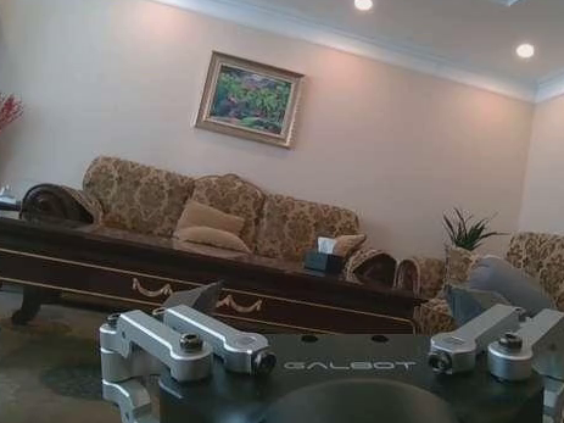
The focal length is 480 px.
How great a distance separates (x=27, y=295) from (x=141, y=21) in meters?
2.41

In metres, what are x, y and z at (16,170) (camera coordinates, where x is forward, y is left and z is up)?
(3.568, 1.939, 0.308)

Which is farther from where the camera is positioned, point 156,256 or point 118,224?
point 118,224

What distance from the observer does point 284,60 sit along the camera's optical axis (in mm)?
3907

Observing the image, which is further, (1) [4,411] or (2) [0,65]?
(2) [0,65]

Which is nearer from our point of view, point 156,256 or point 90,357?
point 156,256

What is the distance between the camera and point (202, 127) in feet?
12.40

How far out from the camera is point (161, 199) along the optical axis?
3420mm

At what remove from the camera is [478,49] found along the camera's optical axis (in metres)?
3.86

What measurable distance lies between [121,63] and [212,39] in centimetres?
73.8

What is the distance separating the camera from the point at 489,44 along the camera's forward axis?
12.234ft

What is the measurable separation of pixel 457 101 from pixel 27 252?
3655 mm

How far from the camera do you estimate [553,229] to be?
11.988 ft

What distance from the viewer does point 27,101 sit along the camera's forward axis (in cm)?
359.9

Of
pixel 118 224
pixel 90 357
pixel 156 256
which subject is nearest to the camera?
pixel 156 256

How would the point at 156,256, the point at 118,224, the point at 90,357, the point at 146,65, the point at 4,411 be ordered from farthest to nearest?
the point at 146,65, the point at 118,224, the point at 90,357, the point at 156,256, the point at 4,411

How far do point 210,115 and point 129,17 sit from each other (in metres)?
0.99

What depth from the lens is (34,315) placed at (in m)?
2.29

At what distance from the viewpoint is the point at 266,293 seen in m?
1.72

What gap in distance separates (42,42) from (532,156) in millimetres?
4196

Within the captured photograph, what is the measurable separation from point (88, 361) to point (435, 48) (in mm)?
3554

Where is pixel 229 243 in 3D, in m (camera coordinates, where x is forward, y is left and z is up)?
(2.907, 0.312, -0.187)

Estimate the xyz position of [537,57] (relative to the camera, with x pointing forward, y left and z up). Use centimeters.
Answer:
(379.2, -214.4, 128.7)
